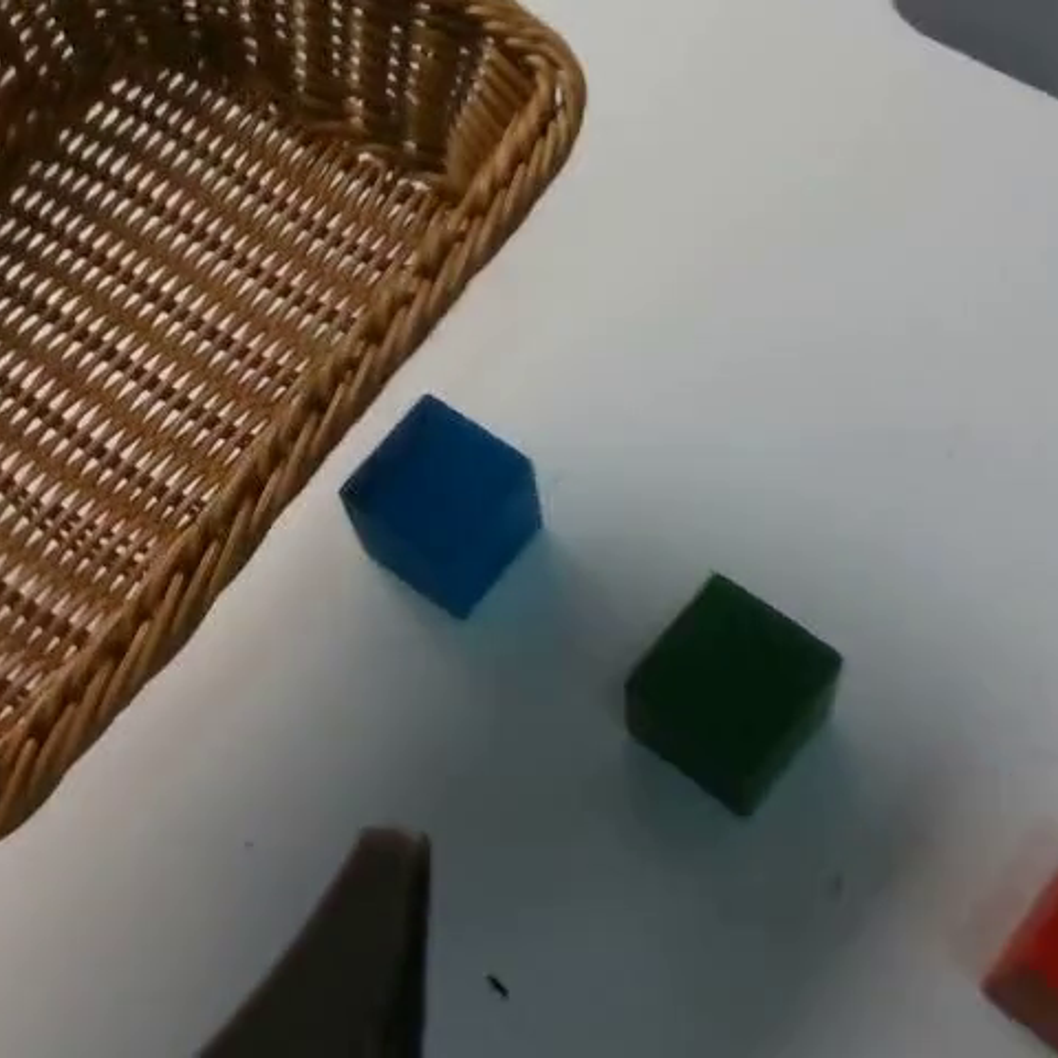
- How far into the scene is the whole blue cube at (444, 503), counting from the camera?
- approximately 0.457 m
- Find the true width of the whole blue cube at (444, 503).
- approximately 0.067 m
